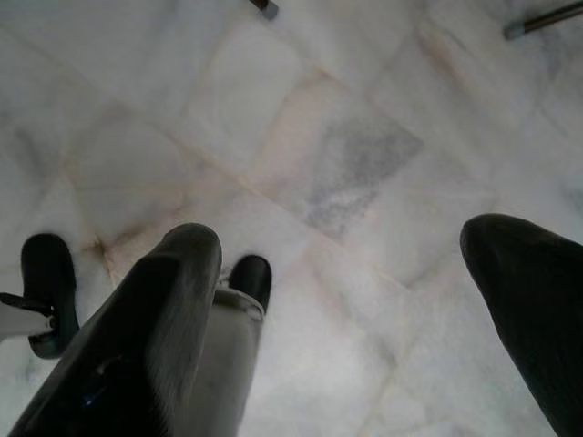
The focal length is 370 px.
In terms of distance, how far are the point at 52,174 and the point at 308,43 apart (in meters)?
0.49

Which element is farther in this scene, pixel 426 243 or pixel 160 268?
pixel 426 243

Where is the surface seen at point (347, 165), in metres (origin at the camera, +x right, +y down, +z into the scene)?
(0.100, -0.088, 0.660)

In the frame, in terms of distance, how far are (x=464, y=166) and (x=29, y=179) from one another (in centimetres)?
75.5

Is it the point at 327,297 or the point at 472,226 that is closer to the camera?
the point at 472,226

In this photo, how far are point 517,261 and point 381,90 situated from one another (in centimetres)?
65.3

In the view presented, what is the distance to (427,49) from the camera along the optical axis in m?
0.69

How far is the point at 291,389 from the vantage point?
0.63 meters

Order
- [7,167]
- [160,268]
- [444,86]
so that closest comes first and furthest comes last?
[160,268] < [7,167] < [444,86]

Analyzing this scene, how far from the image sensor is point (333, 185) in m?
0.66

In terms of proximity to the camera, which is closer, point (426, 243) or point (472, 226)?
point (472, 226)

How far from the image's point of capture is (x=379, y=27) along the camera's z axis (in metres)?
0.68

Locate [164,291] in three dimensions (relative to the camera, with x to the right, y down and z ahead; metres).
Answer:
(-0.022, 0.014, 0.065)

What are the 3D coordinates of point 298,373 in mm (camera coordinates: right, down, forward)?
(12, 276, 636)

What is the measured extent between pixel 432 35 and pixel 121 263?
0.69 m

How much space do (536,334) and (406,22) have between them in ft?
2.43

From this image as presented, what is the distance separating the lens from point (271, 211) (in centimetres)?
64.2

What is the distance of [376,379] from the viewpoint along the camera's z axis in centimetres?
65.1

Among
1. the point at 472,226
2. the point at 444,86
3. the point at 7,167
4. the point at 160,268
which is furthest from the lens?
the point at 444,86

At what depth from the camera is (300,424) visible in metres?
0.63

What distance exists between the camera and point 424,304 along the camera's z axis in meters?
0.67

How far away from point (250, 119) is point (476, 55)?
45.2cm

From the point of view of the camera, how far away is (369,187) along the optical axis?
0.66 m
